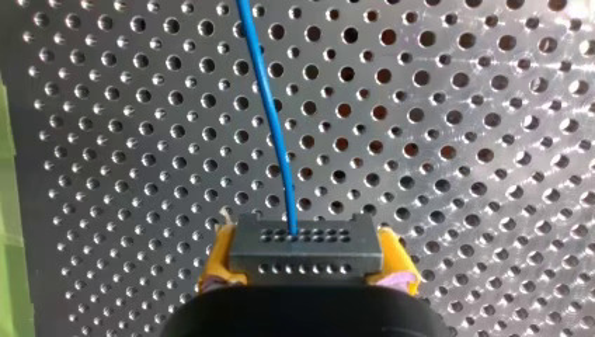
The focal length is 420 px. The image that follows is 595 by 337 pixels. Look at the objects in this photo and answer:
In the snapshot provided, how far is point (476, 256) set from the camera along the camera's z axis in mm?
260

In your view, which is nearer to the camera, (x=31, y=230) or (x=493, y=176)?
(x=493, y=176)

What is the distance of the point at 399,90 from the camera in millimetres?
234

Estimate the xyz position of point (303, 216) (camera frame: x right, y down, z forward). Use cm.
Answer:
(0.3, 2.3, 26.7)

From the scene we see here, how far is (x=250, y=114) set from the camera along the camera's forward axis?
9.84 inches

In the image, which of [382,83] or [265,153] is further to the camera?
[265,153]

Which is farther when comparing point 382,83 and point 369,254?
point 382,83

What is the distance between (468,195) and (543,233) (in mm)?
51

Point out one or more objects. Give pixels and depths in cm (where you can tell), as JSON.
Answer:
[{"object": "dark grey connector", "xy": [305, 246], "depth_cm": 12.0}, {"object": "blue cable", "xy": [272, 106]}]

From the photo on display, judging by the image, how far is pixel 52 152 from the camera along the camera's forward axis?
0.276 m

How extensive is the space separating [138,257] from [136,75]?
0.125 meters

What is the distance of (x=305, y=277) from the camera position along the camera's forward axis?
0.119m

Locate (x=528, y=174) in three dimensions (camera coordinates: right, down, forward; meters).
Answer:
(0.129, -0.003, 0.239)

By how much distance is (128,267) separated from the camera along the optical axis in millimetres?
302

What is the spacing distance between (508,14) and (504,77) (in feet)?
0.103

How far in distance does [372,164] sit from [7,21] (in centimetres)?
23.4

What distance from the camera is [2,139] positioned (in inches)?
10.97

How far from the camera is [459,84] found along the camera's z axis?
0.231 m
